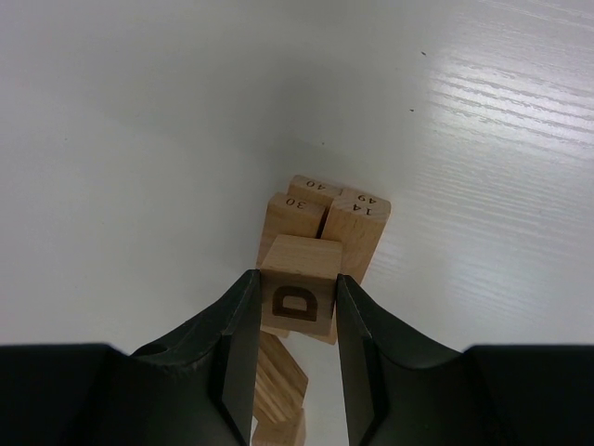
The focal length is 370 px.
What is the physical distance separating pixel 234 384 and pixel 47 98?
198 mm

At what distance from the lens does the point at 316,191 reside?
171 millimetres

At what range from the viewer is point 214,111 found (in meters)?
0.18

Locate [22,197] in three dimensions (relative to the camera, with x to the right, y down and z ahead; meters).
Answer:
(-0.179, -0.019, 0.230)

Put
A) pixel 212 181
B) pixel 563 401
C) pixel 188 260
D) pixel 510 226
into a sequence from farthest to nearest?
pixel 188 260 → pixel 212 181 → pixel 510 226 → pixel 563 401

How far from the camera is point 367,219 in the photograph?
0.513 feet

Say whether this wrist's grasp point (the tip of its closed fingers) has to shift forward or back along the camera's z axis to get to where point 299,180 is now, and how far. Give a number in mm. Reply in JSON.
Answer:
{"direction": "forward", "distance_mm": 29}

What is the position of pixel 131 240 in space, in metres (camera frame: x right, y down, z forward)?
(-0.107, 0.008, 0.225)

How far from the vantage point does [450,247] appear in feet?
0.59

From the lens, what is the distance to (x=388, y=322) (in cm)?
9.0

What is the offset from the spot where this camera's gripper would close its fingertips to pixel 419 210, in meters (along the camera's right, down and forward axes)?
(0.059, -0.030, 0.027)

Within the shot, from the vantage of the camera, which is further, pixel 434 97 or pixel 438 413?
pixel 434 97

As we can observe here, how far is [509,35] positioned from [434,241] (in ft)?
0.30

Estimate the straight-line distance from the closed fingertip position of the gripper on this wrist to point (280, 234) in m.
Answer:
0.02

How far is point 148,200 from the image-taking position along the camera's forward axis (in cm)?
20.9

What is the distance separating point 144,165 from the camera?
20.0 cm

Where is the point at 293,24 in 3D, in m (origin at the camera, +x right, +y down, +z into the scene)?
(-0.004, -0.086, 0.154)

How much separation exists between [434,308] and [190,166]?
15.2 centimetres

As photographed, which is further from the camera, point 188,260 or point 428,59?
point 188,260

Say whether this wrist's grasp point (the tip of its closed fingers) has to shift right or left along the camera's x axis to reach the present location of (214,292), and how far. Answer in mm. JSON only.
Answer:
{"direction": "left", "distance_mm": 53}

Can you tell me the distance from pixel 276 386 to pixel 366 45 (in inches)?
7.39

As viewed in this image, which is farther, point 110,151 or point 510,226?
point 110,151

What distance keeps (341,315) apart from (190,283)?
141mm

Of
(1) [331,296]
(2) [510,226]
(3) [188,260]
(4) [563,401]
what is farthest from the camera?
(3) [188,260]

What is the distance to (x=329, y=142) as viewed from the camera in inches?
6.77

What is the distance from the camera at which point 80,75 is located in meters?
0.18

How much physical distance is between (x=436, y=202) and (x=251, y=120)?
97 mm
